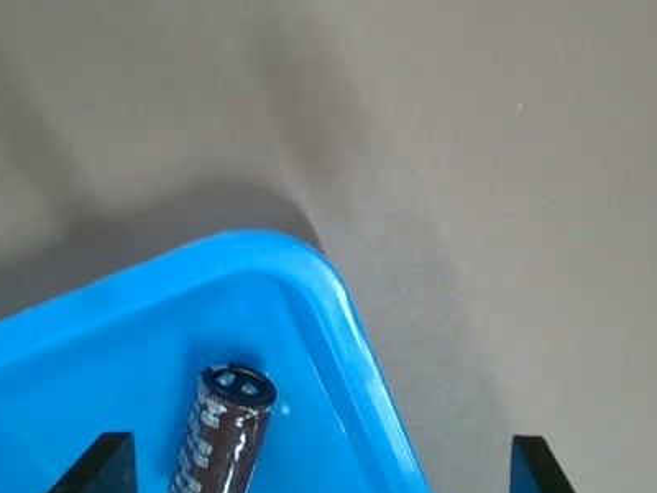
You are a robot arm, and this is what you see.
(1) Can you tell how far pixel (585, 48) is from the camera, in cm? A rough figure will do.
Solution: The camera is 23 cm from pixel (585, 48).
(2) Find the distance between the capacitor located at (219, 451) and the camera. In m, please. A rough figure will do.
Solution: It's roughly 0.23 m from the lens.
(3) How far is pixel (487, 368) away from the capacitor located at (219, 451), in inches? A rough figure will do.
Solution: roughly 5 in
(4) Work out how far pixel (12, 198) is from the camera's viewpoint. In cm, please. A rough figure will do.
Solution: Looks like 23 cm.
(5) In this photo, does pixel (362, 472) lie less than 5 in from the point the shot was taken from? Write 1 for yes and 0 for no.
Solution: 0
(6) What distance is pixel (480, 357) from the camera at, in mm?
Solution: Close to 267 mm.
